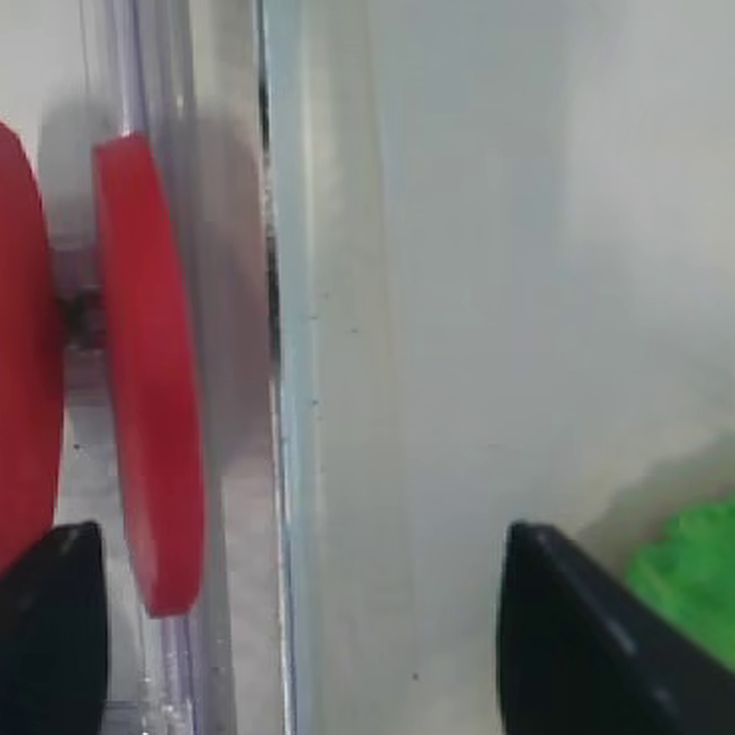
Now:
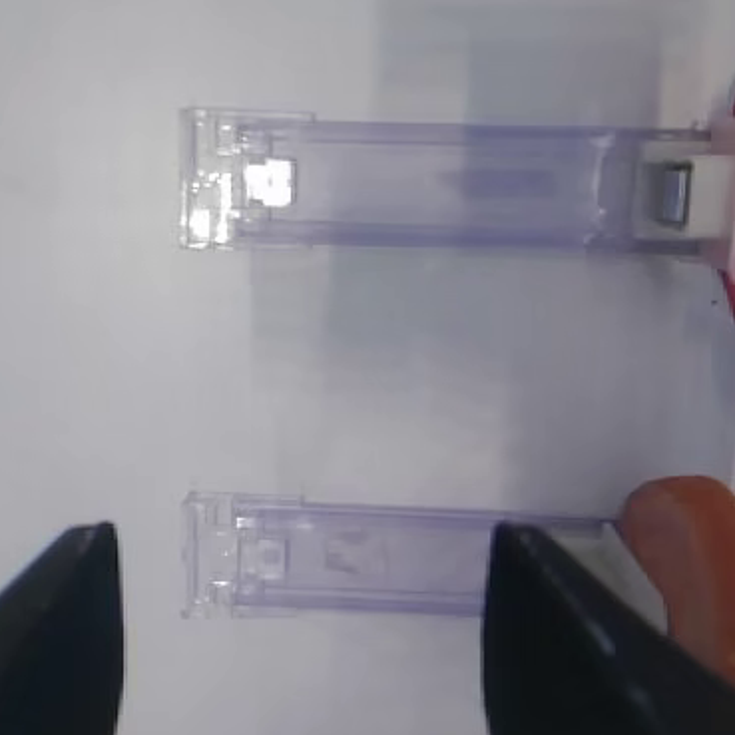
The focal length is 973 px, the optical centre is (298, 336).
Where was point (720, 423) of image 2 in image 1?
[115, 595]
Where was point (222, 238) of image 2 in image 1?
out of view
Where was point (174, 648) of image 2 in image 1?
out of view
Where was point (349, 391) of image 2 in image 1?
out of view
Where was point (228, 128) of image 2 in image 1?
out of view
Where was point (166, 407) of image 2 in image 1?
out of view
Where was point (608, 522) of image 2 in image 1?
out of view
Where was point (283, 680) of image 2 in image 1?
out of view
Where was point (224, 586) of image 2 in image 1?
out of view
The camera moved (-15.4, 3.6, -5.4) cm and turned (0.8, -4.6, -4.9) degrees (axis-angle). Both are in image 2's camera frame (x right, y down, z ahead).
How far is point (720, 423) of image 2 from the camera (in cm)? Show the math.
In image 1: (115, 595)
Lens distortion: small
Corrected for the turn = (115, 595) rotated by (-0.8, 4.6, 4.9) degrees = (173, 593)
Shift in x = 173 − 720 = -547 px
Pixels from centre = 173 − 298 = -125 px
Depth = (focal length × move right − pixels from centre × move ahead) ÷ shift = (973 × (-15.4) − (-125) × (-5.4)) ÷ (-547) = (-14984.2 − 675) ÷ (-547) = -15659.2 ÷ (-547) = 28.6 cm
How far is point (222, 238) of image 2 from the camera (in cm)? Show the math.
In image 1: out of view, so can't triangulate
Estimated depth ≈ 28.2 cm
